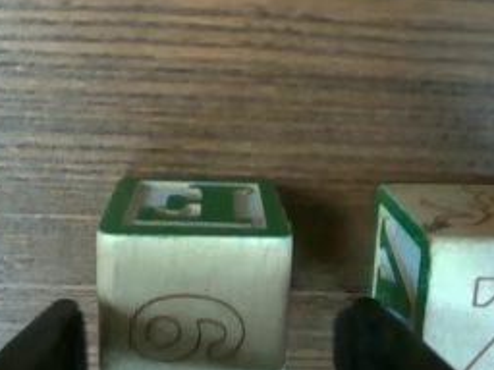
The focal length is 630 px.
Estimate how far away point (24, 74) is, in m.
0.117
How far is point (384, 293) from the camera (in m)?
0.116
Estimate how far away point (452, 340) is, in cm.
9.7
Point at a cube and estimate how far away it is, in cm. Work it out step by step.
Location: (195, 236)
Edges: (99, 295), (286, 295)
Apparent size = 286 - 99 = 187 px
True size: about 2.8 cm
Depth = focal length * true size / apparent size = 630 * 2.8 / 187 = 9.4 cm
